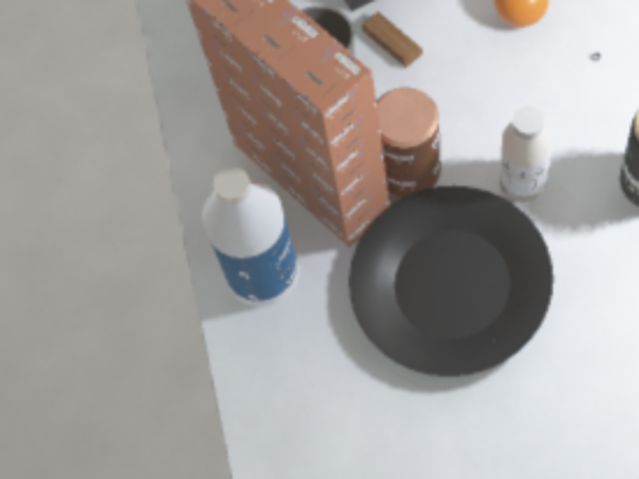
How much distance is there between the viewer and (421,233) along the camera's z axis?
4.574 ft

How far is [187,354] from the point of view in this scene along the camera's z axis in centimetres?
217.6

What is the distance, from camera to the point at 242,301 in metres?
1.39

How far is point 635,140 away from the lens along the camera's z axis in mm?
1286

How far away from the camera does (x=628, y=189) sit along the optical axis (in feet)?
4.49

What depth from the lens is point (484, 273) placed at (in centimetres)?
137.2

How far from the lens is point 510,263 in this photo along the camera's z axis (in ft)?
4.50

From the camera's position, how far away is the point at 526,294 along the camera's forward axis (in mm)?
1351
